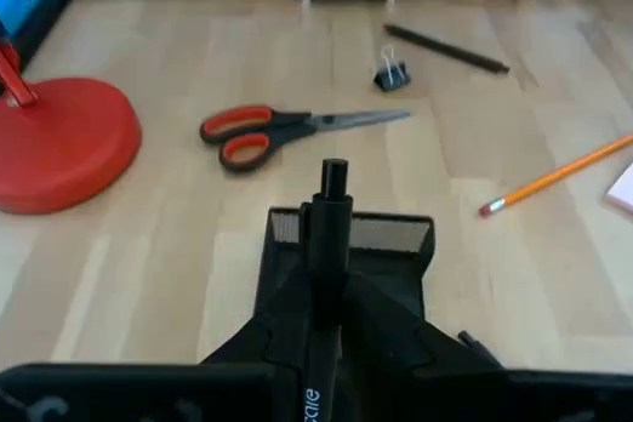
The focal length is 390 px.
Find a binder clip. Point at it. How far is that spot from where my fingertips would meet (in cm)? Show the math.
Where the fingertips would meet: at (323, 291), depth: about 11.0 cm
Binder clip: at (393, 78), depth: about 38.6 cm
Forward = object depth - fingertip depth = 38.6 - 11.0 = 27.6 cm
Right of the fingertips: about 9.5 cm
Down from the fingertips: about -16.2 cm
Distance = sqrt(forward^2 + right^2 + down^2) = sqrt(27.6^2 + 9.5^2 + (-16.2)^2) = 33.4 cm
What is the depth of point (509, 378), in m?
0.04
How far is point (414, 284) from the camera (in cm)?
26.9
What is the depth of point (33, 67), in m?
0.43
